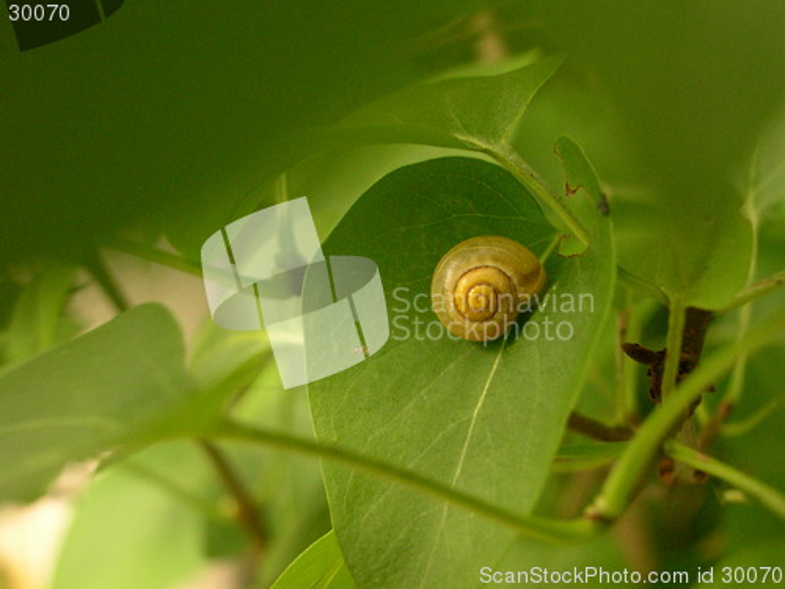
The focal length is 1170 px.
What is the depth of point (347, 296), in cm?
20.2
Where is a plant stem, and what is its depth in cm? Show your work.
Pixel: (419, 484)
Edges: (219, 424), (595, 534)
Size in pixels = √((595 - 219)² + (534 - 424)²) = 392 px
True size ≈ 5.3 cm
Depth = focal length · true size / size in pixels = 1170 · 5.3 / 392 = 15.8 cm
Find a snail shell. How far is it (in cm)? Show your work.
Pixel: (484, 286)
Edges: (438, 318), (531, 253)
Size in pixels = √((531 - 438)² + (318 - 253)²) = 113 px
True size ≈ 1.9 cm
Depth = focal length · true size / size in pixels = 1170 · 1.9 / 113 = 19.7 cm
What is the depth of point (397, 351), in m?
0.197
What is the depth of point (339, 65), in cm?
18.6
